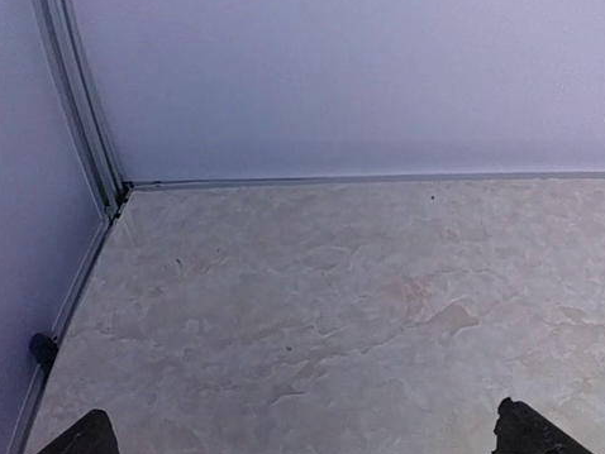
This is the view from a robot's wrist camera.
* **the surface at (60,151) distance to camera:** 17.3 inches.
* **the surface at (287,353) distance to camera:** 13.1 inches.
* **the surface at (553,354) distance to camera:** 12.1 inches.
* **the surface at (386,61) distance to camera:** 17.3 inches.
